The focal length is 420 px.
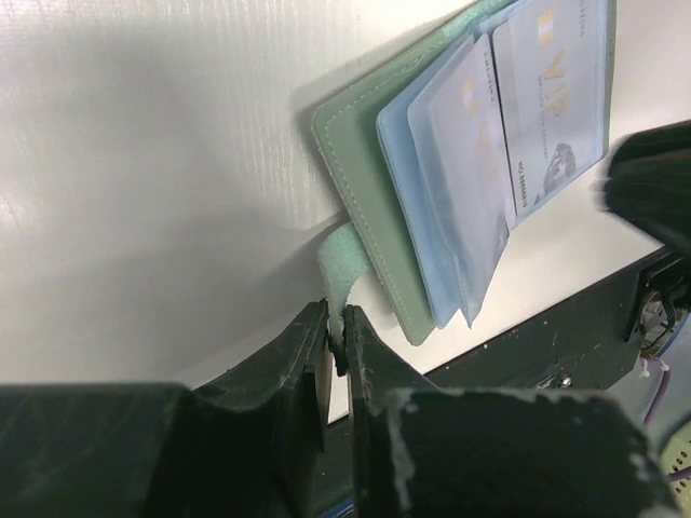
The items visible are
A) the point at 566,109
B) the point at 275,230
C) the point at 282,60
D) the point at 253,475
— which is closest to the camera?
the point at 253,475

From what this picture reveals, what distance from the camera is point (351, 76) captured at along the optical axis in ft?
0.434

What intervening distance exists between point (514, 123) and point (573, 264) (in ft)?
0.439

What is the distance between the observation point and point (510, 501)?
0.094 feet

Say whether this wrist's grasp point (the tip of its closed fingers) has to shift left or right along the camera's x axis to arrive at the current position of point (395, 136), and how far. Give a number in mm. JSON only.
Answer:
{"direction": "right", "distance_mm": 18}

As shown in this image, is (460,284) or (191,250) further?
(460,284)

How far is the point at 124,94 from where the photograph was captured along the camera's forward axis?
0.102m

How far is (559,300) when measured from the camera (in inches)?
10.71

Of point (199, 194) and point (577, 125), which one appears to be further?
point (577, 125)

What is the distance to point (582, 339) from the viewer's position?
0.313m

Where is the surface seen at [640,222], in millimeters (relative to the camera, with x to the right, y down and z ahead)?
(74, -10, 107)

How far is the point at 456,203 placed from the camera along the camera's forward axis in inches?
5.78

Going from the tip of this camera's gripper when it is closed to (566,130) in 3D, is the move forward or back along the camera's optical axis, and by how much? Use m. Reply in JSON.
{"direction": "forward", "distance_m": 0.041}

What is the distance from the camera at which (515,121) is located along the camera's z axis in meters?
0.169

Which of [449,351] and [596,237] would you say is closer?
[449,351]

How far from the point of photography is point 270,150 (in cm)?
12.7

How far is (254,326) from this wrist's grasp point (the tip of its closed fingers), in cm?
3.0

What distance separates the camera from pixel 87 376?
124 mm

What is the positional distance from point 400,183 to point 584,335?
0.835 ft

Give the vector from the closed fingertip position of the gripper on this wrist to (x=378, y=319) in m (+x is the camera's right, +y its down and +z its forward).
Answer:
(0.017, 0.008, 0.034)

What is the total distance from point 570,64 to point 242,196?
0.489ft

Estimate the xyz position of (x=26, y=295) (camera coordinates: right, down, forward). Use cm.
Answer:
(-8.3, 0.8, 10.7)

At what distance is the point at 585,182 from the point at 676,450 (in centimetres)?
61.7

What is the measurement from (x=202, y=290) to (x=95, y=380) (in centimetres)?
4.1

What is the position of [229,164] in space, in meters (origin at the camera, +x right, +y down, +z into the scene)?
(-0.035, -0.029, 0.122)

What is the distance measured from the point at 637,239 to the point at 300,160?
27.7 centimetres

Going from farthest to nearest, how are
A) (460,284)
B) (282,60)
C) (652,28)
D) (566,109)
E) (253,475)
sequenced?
1. (652,28)
2. (566,109)
3. (460,284)
4. (282,60)
5. (253,475)
